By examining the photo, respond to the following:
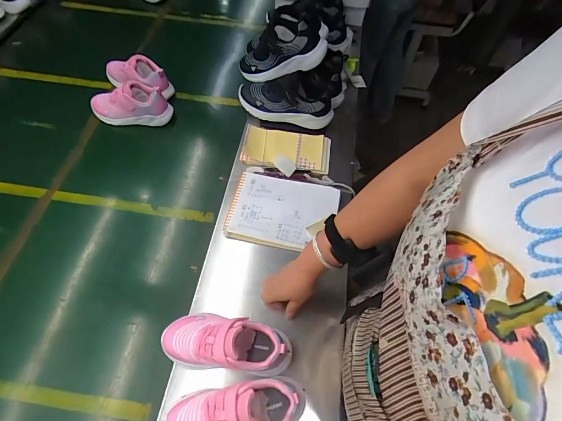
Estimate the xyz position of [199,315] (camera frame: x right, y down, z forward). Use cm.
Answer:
(-13.1, 16.9, 51.4)

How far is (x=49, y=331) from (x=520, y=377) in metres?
0.662

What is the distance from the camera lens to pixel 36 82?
2.693 feet

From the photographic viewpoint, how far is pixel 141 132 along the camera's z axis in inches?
30.56

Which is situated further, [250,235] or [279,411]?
[250,235]

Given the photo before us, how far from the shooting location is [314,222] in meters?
0.628

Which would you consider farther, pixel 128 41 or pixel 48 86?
pixel 128 41

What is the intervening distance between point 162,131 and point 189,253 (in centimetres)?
33.1

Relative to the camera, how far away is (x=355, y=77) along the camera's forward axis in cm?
86.0

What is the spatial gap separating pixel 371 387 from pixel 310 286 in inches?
6.71

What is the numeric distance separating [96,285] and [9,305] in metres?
0.150

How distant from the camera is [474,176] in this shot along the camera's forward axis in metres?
0.215

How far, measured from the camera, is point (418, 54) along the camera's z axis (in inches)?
58.91

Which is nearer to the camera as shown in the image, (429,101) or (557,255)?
(557,255)

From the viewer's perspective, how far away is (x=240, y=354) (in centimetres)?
48.6

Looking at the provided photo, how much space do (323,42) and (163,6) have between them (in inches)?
25.18

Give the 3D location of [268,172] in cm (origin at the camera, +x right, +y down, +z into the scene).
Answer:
(-2.6, -8.1, 69.0)

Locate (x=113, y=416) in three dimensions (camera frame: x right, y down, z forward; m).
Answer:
(-0.257, 0.316, 0.490)

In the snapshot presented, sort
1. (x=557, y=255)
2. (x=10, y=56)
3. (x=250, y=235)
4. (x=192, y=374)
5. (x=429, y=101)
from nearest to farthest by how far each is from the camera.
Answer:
(x=557, y=255)
(x=192, y=374)
(x=250, y=235)
(x=10, y=56)
(x=429, y=101)

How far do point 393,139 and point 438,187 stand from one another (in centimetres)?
160.8

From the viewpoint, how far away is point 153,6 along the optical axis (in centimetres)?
100.9

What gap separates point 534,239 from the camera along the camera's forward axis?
0.177m

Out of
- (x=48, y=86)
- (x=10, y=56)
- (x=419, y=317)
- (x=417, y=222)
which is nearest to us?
(x=419, y=317)
